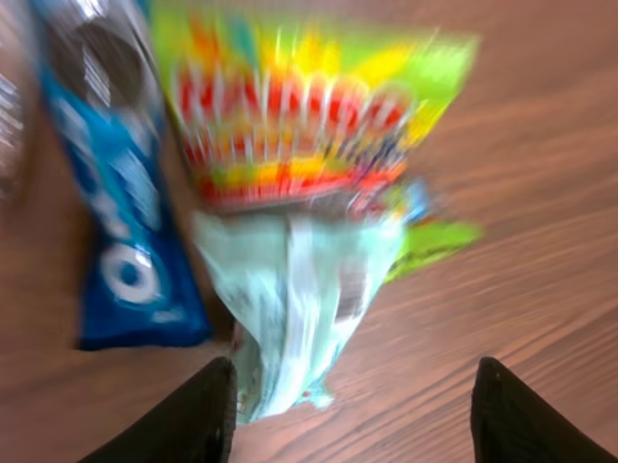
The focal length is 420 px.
Input: If a tag for the gripper must sit beside it facing the blue Oreo biscuit pack near 103,95, should it go on the gripper's left or right side?
Output: left
Input: If the pale green packet near 298,268 tows the blue Oreo biscuit pack near 103,95 behind it, which way is the pair heading in the image, left or right?
Output: right
Input: Picture a shutter sliding down over the image from the top. Which gets covered first: the pale green packet near 298,268 or the blue Oreo biscuit pack near 103,95?
Output: the blue Oreo biscuit pack
